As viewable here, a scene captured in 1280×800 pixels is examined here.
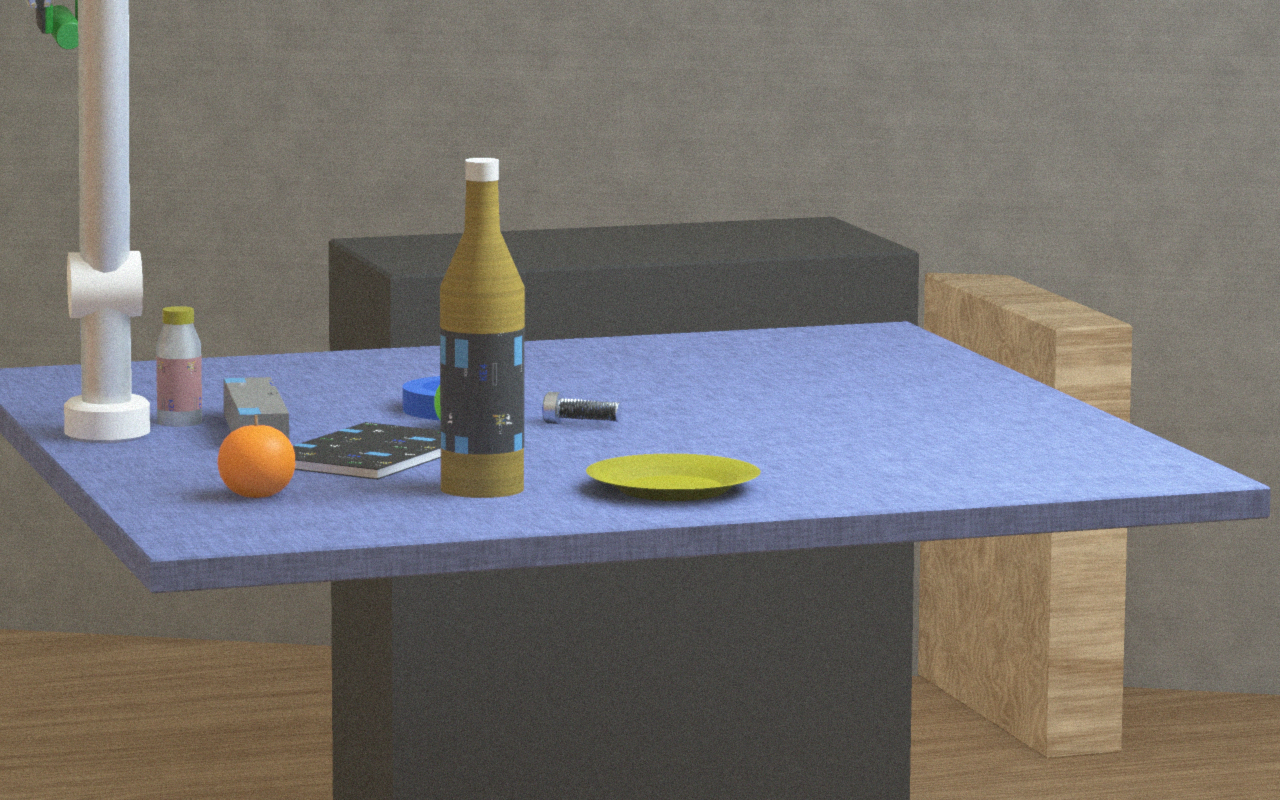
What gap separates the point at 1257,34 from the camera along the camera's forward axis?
6993 mm

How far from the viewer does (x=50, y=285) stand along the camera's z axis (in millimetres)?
7430

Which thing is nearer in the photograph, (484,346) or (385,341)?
(484,346)

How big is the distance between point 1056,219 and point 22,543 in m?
1.79

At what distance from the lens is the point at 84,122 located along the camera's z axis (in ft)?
14.07

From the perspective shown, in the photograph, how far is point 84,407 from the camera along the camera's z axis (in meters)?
4.35

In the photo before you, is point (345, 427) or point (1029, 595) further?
point (1029, 595)

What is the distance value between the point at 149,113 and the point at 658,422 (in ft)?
9.93

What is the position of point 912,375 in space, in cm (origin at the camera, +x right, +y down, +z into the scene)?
(28.1, -2.5, 472.0)

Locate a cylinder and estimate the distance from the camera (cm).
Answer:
[65, 27], 482.0 cm

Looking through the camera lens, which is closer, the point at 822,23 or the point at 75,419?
the point at 75,419

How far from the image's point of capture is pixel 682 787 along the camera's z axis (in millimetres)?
5796

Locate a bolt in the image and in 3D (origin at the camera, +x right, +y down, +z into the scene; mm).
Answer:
(578, 409), at (-60, 9, 4441)

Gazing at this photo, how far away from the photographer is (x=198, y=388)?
14.561 feet

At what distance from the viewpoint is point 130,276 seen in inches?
170.71

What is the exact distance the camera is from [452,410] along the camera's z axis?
411.5cm

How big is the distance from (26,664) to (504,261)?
3381 mm

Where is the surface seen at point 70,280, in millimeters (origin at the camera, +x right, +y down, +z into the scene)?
(-539, -113, 4337)

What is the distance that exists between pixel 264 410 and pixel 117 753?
2.56 meters
